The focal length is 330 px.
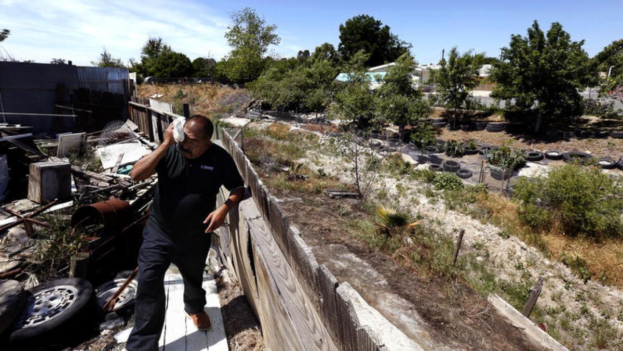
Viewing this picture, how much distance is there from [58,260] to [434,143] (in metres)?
18.8

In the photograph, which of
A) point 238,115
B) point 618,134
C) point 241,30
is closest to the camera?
point 618,134

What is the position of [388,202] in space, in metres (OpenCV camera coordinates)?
(2.60, 0.90, 11.30)

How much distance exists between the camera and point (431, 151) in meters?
18.8

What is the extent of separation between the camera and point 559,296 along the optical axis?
7.02 m

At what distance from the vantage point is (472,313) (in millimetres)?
6047

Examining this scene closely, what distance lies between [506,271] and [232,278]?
715cm

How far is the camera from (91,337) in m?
2.65

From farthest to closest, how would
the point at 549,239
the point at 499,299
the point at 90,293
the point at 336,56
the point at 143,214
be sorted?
the point at 336,56
the point at 549,239
the point at 499,299
the point at 143,214
the point at 90,293

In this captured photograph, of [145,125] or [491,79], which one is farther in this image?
[491,79]

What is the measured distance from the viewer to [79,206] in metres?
4.39

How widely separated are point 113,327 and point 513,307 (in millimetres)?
6422

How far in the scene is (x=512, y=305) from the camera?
6.64m

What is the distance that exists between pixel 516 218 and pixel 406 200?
3221mm

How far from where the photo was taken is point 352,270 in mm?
6988

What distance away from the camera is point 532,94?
64.1 feet

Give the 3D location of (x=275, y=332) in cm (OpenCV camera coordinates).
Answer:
(-22, 95, 201)

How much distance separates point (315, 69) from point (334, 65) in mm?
20760

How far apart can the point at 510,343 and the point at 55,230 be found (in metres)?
6.64

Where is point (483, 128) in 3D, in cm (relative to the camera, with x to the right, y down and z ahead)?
(1203, -327, 2325)

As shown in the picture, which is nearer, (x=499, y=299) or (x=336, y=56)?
(x=499, y=299)

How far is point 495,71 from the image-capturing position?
21.5 m

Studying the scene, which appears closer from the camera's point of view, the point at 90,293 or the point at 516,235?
the point at 90,293
